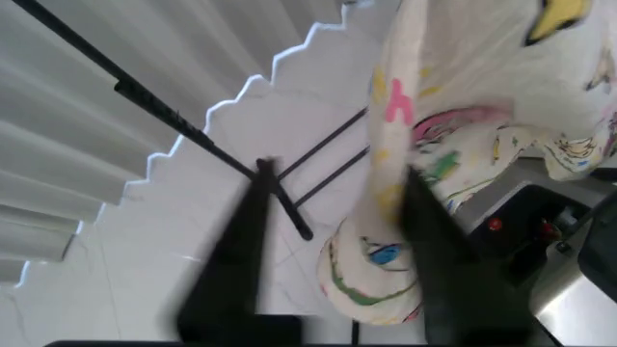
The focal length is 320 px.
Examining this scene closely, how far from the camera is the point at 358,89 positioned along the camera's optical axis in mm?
1303

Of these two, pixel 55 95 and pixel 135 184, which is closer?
pixel 55 95

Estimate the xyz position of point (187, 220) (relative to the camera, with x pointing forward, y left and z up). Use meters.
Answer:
(1.375, 0.526, -0.199)

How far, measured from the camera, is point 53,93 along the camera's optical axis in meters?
1.131

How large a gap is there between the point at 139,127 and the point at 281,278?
935 mm

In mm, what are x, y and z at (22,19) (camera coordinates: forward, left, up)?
(951, 873, 478)

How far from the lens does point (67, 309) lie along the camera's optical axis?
1448mm

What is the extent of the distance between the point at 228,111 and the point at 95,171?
0.661m

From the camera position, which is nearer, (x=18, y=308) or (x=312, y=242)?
(x=312, y=242)

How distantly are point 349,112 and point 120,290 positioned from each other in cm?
126.2

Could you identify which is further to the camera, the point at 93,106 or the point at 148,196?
the point at 148,196

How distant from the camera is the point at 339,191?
1.171 meters

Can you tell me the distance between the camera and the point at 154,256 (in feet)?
4.495

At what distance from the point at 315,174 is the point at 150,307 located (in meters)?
0.875

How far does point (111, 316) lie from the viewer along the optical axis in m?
1.341

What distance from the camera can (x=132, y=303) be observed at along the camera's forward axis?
52.09 inches

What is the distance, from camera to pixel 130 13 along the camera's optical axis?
42.08 inches

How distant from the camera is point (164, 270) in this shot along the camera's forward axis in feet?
4.346

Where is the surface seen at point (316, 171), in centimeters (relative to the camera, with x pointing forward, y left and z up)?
(123.5, -3.8, 1.6)

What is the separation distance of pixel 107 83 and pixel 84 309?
1024 millimetres

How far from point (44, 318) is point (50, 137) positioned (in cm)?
91.3
